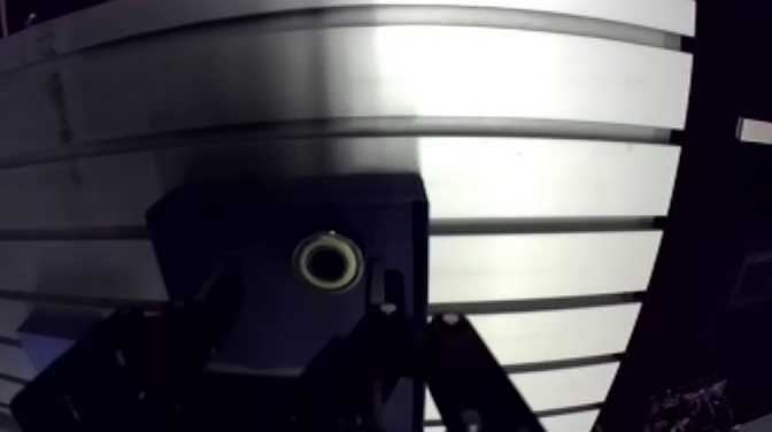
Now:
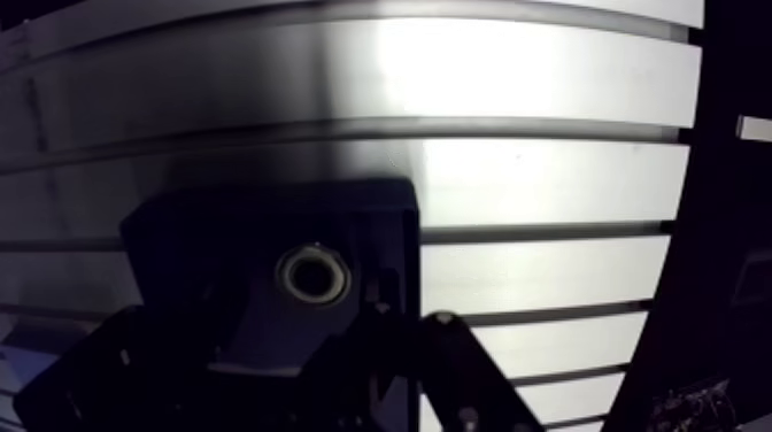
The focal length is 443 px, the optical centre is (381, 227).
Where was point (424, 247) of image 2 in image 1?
[432, 238]
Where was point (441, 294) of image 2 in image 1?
[446, 282]
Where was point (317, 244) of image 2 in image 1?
[332, 232]
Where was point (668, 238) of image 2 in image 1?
[660, 233]
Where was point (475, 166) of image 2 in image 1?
[479, 162]
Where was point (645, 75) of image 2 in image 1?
[638, 79]
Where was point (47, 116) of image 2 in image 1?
[72, 109]
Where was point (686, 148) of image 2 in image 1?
[677, 149]
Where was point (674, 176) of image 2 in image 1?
[666, 175]
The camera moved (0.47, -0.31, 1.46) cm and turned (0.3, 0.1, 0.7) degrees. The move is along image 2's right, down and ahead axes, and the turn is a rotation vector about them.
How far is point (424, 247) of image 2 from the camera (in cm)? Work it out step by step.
Match in image 1: (432, 238)
Lens distortion: small
Without the rotation = (432, 238) rotated by (-0.3, -0.1, -0.7) degrees = (431, 240)
Parallax in x = 431 - 424 = 7 px, too small to triangulate
Depth ≈ 20.1 cm
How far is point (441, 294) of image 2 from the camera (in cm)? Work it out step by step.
Match in image 1: (446, 282)
Lens distortion: small
Without the rotation = (446, 282) rotated by (-0.3, -0.1, -0.7) degrees = (446, 284)
Parallax in y = 284 - 294 = -10 px
Pixels from centre = 284 - 227 = 57 px
Depth = (focal length · move down - pixels from centre · move ahead) / parallax = (443 · (-0.31) - 57 · 1.46) / (-10) = (-137.33 - 83.22) / (-10) = -220.55 / (-10) = 22.1 cm
